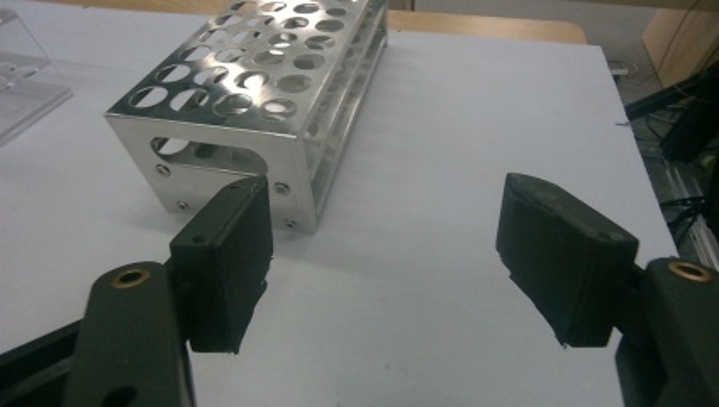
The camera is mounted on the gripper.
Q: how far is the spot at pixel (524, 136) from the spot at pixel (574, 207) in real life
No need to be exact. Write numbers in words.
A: eight inches
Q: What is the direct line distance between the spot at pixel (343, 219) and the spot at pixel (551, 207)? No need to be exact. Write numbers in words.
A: six inches
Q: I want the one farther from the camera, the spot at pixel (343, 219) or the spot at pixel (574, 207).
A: the spot at pixel (343, 219)
